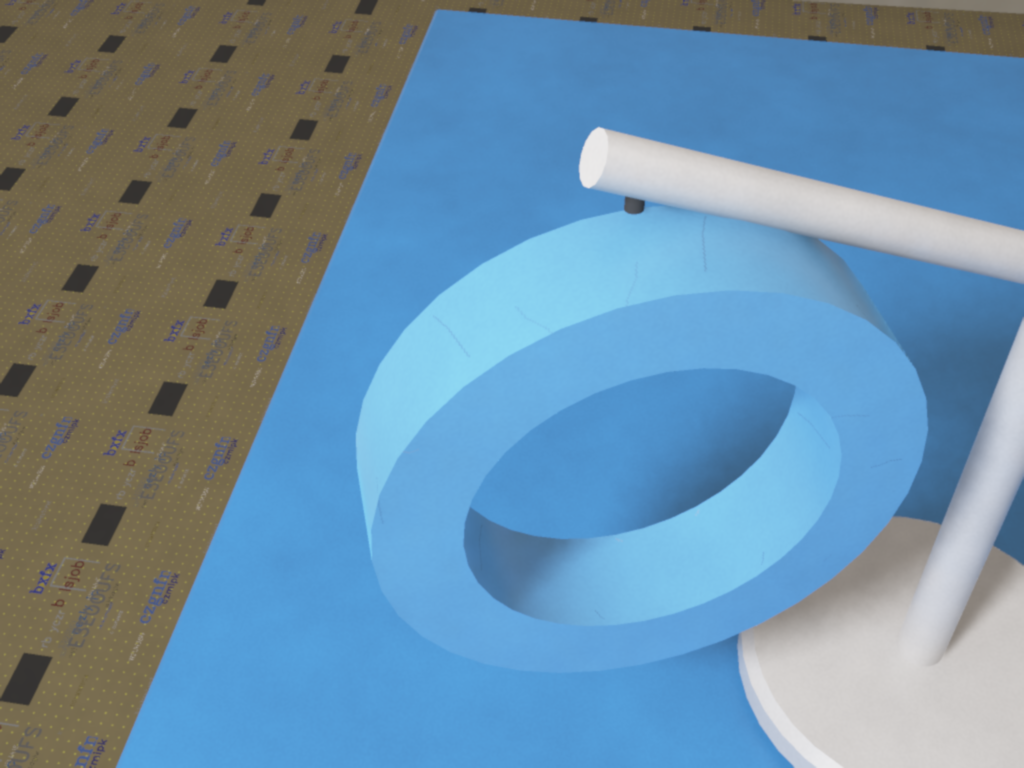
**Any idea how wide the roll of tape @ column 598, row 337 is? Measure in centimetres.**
10.2 cm

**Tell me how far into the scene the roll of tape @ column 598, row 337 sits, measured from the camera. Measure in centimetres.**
20.5 cm

